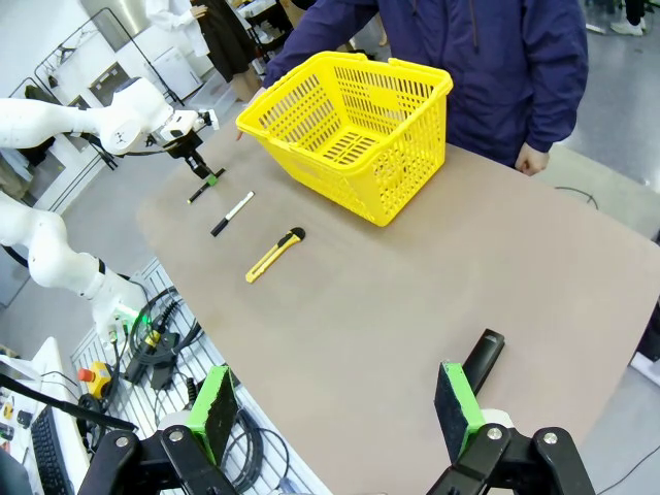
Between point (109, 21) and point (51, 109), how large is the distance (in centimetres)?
354.0

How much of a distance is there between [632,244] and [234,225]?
0.782 meters

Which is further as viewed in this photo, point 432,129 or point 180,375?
point 180,375

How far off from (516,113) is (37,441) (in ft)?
5.112

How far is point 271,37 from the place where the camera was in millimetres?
2693

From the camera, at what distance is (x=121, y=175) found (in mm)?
3285

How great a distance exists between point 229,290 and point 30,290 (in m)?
3.731

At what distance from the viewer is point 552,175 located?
5.258ft

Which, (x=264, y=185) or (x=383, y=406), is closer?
(x=383, y=406)

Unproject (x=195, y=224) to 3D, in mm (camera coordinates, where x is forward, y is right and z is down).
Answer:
(877, -330, -78)

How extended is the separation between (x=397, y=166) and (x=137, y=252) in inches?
94.10

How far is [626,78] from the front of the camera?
1.738 metres

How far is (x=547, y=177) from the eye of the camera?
1.608 metres

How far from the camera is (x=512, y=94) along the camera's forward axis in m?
0.659

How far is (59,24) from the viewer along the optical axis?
2519 mm

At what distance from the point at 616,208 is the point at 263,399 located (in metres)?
1.716

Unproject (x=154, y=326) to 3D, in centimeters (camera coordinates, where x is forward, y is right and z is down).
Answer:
(92.3, -47.4, 18.9)

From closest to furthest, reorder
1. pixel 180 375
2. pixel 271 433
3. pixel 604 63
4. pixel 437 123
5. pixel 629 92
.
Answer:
pixel 437 123 → pixel 271 433 → pixel 180 375 → pixel 629 92 → pixel 604 63

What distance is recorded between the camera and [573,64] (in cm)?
52.1

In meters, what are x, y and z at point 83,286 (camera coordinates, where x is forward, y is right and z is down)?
(0.823, -0.639, 0.077)

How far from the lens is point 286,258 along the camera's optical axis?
2.310 ft

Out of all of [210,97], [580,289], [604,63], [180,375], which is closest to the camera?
[580,289]

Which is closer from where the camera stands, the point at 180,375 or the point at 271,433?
the point at 271,433
